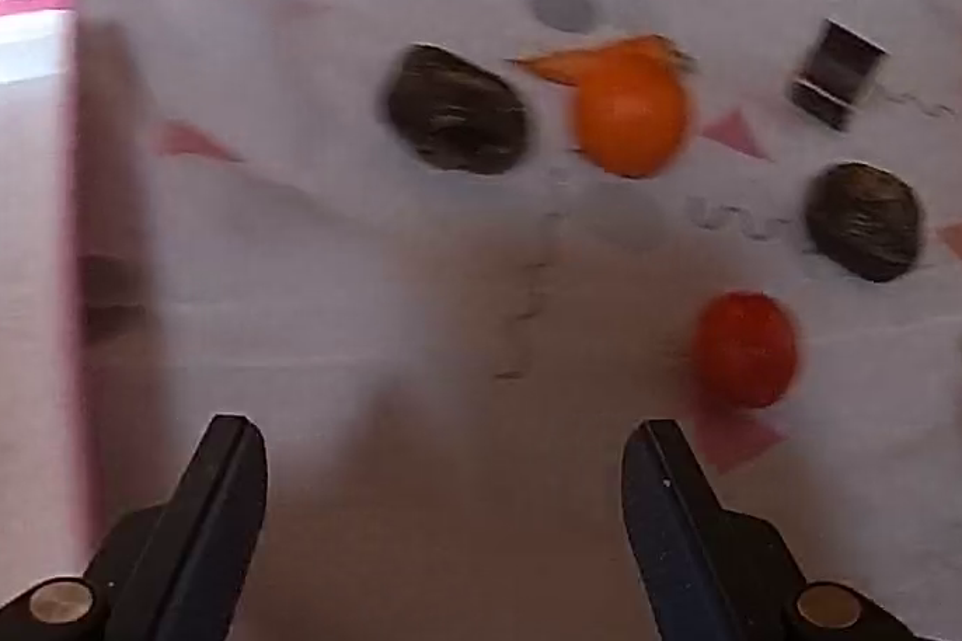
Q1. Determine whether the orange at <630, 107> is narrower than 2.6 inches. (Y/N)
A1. Y

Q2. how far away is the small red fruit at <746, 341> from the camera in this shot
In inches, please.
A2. approximately 7.9 inches

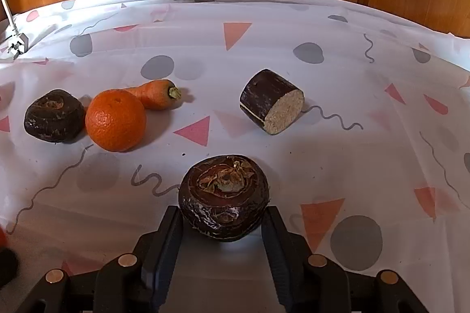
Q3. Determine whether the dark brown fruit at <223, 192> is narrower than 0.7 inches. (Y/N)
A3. N

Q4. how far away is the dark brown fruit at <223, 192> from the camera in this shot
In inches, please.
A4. approximately 4.3 inches

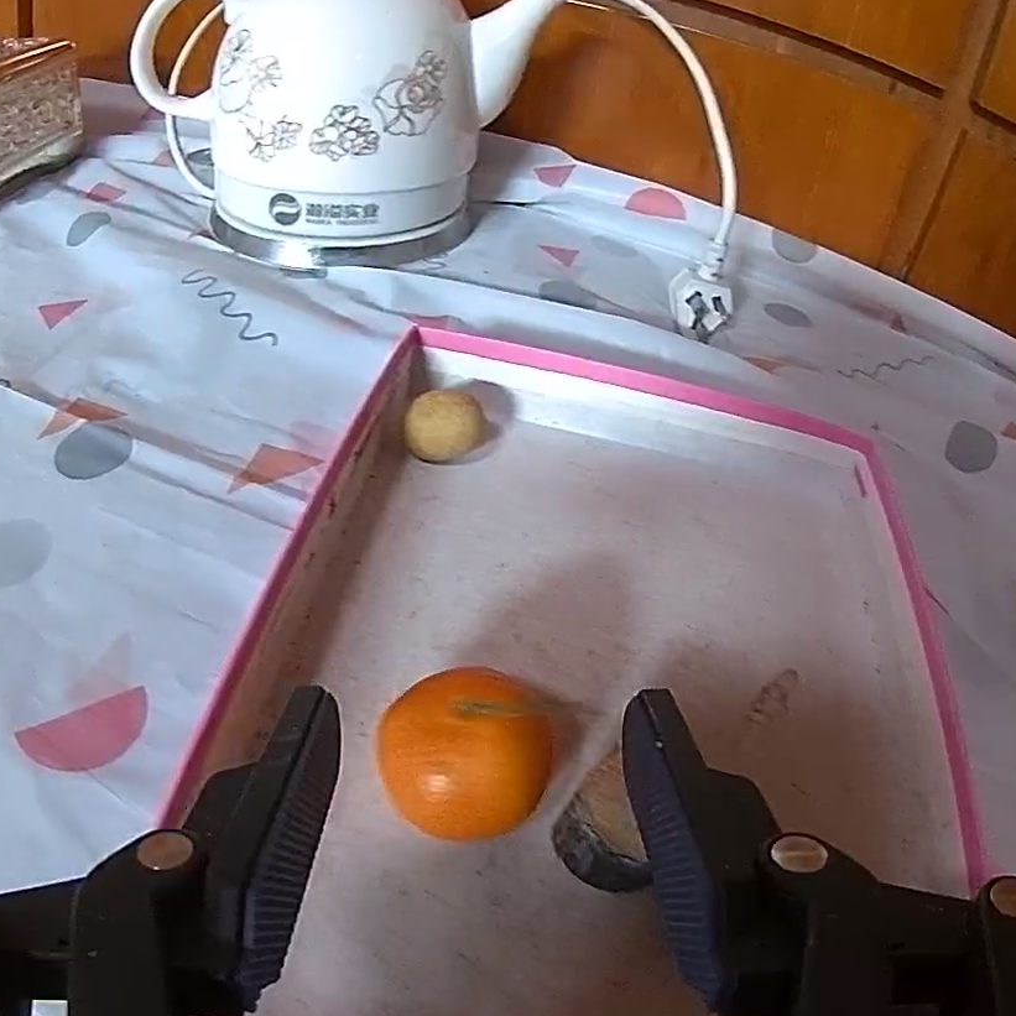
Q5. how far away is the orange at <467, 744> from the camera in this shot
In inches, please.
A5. approximately 6.0 inches

